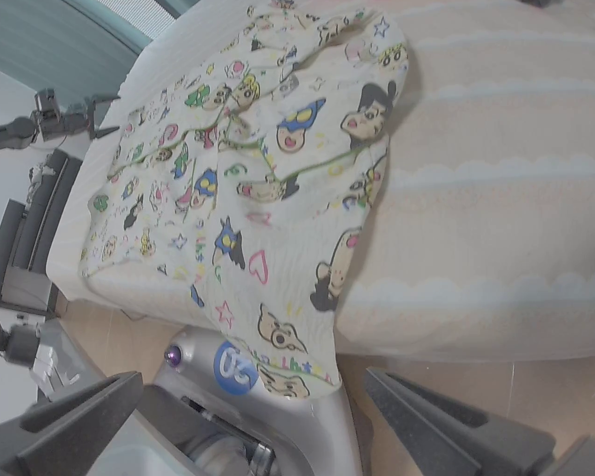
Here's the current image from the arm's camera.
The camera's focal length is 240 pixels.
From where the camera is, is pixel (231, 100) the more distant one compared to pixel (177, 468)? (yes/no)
Yes.
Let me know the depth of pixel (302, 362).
~0.176 m.
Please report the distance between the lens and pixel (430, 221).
~0.151 m.
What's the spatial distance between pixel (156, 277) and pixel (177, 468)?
~0.206 m.
